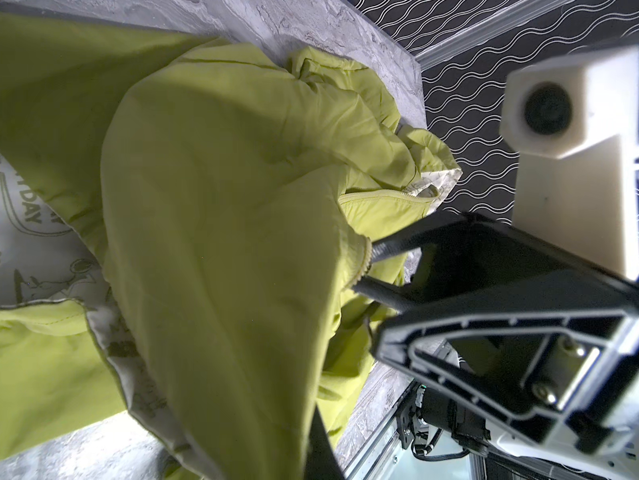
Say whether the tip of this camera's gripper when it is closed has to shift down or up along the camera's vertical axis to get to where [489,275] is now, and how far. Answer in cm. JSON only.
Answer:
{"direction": "up", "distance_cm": 2.9}

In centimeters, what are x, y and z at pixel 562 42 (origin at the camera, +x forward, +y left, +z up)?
(63.1, -53.4, 40.9)

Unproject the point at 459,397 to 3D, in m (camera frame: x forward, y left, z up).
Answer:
(0.118, -0.056, -0.059)

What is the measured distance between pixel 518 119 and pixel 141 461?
0.614 ft

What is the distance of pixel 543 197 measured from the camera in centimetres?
14.3

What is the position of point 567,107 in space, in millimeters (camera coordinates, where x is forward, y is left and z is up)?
(110, -94, 47)

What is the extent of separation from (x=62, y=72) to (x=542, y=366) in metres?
0.31

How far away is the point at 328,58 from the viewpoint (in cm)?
38.2

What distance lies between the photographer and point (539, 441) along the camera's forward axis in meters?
0.12

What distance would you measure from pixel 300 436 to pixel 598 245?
0.464 feet

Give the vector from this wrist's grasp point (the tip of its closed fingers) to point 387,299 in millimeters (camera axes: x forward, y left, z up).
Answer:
(71, -51, 14)

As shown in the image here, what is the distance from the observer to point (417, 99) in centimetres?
73.3

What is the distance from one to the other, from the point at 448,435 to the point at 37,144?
0.856 ft

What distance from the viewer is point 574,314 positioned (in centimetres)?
10.0

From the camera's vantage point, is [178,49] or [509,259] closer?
[509,259]

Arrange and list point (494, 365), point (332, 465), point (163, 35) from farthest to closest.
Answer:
point (163, 35) > point (494, 365) > point (332, 465)

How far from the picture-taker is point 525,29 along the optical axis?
0.67 metres

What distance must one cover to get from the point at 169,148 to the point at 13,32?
0.12 meters

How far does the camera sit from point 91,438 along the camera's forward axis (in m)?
0.19

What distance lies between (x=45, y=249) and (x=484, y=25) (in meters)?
0.94

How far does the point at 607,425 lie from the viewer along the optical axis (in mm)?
115

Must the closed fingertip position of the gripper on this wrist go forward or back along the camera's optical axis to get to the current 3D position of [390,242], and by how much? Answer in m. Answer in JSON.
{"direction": "forward", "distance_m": 0.059}

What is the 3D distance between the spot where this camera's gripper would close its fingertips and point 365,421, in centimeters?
44.5

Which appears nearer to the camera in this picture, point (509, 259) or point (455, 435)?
point (455, 435)

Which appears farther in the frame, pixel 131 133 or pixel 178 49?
pixel 178 49

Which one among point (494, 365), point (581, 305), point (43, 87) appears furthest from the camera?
point (43, 87)

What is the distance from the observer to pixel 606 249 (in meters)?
0.12
